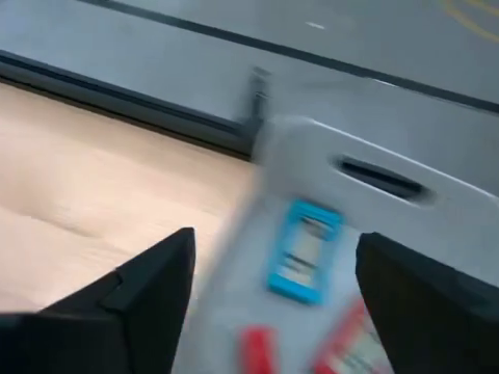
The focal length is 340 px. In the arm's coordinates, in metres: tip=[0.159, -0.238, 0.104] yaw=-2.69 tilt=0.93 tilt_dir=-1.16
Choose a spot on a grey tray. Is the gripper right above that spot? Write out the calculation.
Grey tray: at (455, 208)
Where the gripper would land: (251, 316)
Offset right in the picture ≈ 0.109 m
Offset up in the picture ≈ 0.046 m
Picture right, in the arm's axes = (cos(yaw), sin(yaw)) = (cos(-2.69), sin(-2.69)) = (-0.900, -0.436)
Picture up, in the arm's axes = (-sin(yaw), cos(yaw)) = (0.436, -0.900)
Move = offset right · picture right + offset up · picture up = 0.109 · (-0.900, -0.436) + 0.046 · (0.436, -0.900) = (-0.078, -0.089) m
Target = tip + move = (0.159, -0.238) + (-0.078, -0.089) = (0.081, -0.327) m
Length of the move = √((-0.078)² + (-0.089)²) = 0.118 m
Lined up (within 0.02 m)? 0.118 ≥ 0.02, so no
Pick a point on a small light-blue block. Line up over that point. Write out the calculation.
Small light-blue block: at (303, 250)
Where the gripper would land: (251, 316)
Offset right in the picture ≈ 0.033 m
Offset up in the picture ≈ 0.038 m
Picture right, in the arm's axes = (cos(yaw), sin(yaw)) = (cos(-2.69), sin(-2.69)) = (-0.900, -0.436)
Picture up, in the arm's axes = (-sin(yaw), cos(yaw)) = (0.436, -0.900)
Move = offset right · picture right + offset up · picture up = 0.033 · (-0.900, -0.436) + 0.038 · (0.436, -0.900) = (-0.013, -0.049) m
Target = tip + move = (0.159, -0.238) + (-0.013, -0.049) = (0.146, -0.287) m
Length of the move = √((-0.013)² + (-0.049)²) = 0.051 m
Lined up already (within 0.02 m)? 0.051 ≥ 0.02, so no
